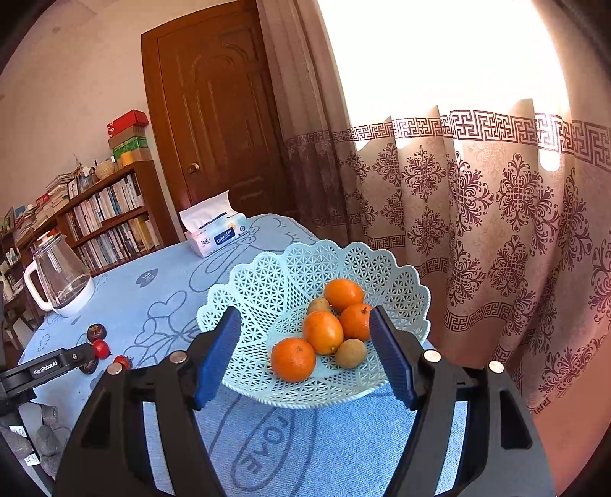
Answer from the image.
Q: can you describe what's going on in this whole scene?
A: a gripper with dark arms and blue pads is reaching over a table with a blue cloth, where a pale lattice bowl holds some orange and brown fruit. a tissue pack, a glass kettle and a few small dark and red round items are also on the table. behind it are a patterned curtain, a wooden door and shelves full of books.
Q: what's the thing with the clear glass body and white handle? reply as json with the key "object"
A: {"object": "kettle"}
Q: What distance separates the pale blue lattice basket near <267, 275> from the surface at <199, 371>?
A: 0.222 meters
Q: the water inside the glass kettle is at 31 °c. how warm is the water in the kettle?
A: 31 °c
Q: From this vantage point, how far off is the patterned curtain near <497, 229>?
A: 0.322 meters
